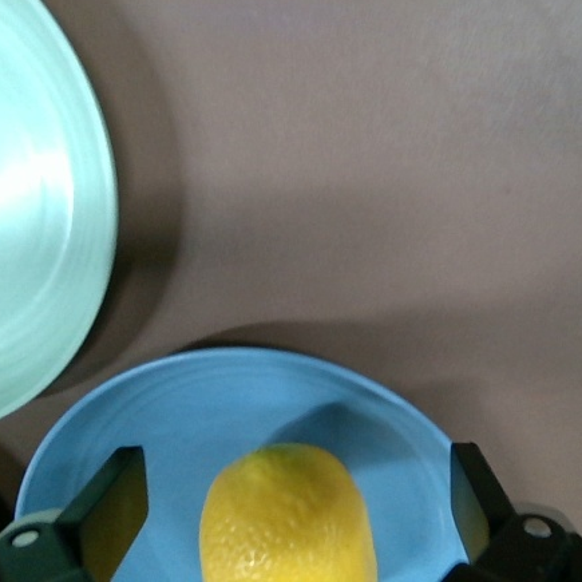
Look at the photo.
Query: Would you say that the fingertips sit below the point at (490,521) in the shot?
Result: No
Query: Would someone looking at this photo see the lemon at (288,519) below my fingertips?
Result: Yes
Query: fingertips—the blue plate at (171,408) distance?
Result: 6.9 centimetres
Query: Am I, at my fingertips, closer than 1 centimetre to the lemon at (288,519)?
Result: No
